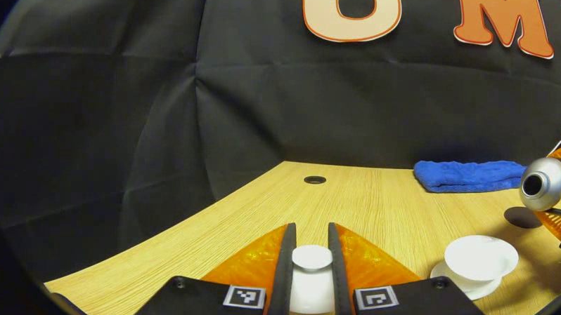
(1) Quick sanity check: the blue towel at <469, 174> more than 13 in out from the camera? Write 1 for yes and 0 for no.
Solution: 1
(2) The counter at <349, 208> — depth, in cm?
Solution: 40.8 cm
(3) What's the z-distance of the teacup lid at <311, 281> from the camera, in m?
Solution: 0.093 m
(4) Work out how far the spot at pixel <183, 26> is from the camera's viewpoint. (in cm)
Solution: 50.8 cm
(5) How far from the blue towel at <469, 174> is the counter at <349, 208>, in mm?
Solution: 339 mm
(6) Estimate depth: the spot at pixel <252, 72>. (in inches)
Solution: 24.3 in
